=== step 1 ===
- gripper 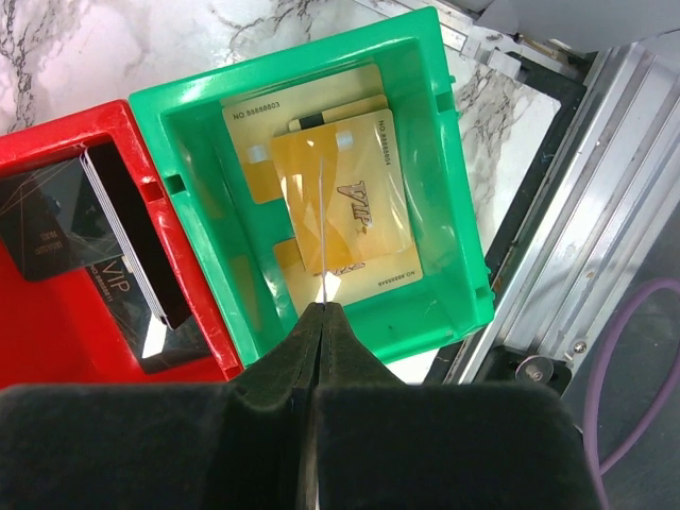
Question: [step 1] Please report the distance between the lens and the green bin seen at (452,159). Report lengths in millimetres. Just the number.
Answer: 176

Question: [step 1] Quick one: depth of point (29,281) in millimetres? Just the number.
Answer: 228

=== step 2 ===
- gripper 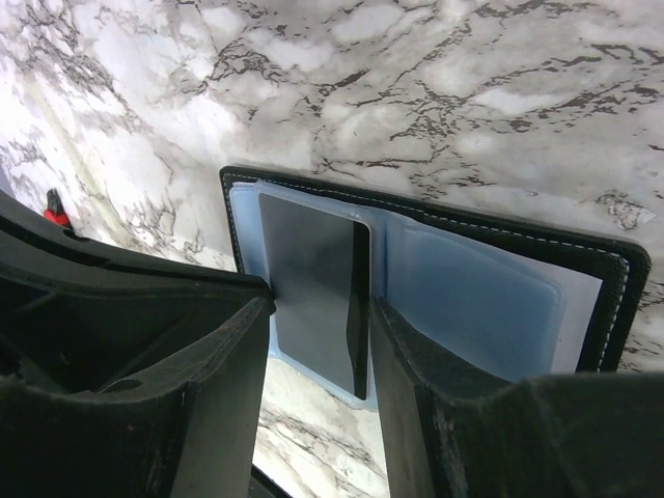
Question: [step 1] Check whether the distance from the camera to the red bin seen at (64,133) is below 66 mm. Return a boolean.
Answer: false

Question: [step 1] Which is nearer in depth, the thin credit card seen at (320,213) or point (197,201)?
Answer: point (197,201)

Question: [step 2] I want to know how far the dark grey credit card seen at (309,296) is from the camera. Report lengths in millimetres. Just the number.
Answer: 175

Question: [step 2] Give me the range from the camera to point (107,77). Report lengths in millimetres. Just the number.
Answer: 230

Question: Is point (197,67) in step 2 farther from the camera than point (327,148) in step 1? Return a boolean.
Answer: false

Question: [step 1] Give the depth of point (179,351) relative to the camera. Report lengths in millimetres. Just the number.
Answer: 268

